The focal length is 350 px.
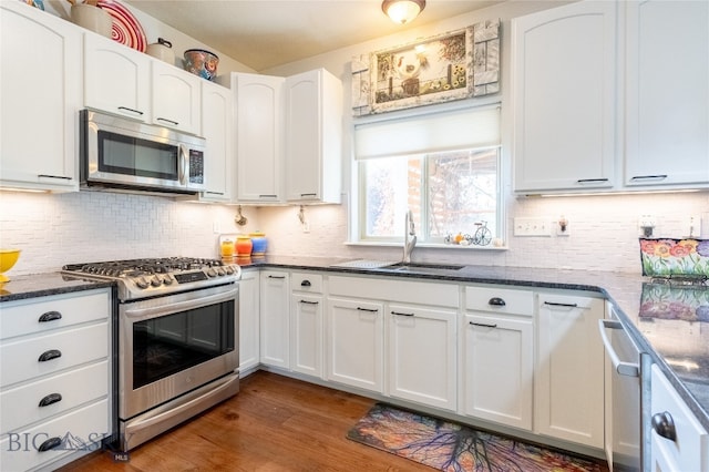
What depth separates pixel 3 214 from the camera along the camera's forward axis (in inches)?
78.2

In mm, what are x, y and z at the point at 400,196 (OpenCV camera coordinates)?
(394, -337, 3037)

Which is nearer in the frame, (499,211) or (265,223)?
(499,211)

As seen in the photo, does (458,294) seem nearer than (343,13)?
Yes

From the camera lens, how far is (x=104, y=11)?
2.16 meters

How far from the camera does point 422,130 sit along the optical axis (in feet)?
9.20

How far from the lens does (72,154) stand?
1.97 m

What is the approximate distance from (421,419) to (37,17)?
3.09 m

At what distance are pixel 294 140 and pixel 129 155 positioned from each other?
4.08 feet

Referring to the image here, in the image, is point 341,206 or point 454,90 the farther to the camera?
point 341,206

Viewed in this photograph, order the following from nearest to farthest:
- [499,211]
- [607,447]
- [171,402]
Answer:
[607,447]
[171,402]
[499,211]

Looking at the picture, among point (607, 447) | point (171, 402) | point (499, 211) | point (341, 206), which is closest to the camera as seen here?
point (607, 447)

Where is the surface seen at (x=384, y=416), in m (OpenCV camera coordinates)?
(0.19, 1.14, 2.25)

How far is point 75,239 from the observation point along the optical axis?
2.28 m

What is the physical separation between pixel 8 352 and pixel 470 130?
2903 millimetres

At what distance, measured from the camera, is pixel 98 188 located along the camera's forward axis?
2156 millimetres

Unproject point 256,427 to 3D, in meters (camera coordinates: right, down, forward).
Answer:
(-0.59, 1.15, 2.13)

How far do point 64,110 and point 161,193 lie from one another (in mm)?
752

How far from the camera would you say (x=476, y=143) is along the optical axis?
8.57ft

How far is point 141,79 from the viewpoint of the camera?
230 centimetres

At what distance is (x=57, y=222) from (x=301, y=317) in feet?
5.48

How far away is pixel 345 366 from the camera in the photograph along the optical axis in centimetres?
249

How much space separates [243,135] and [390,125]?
125 centimetres
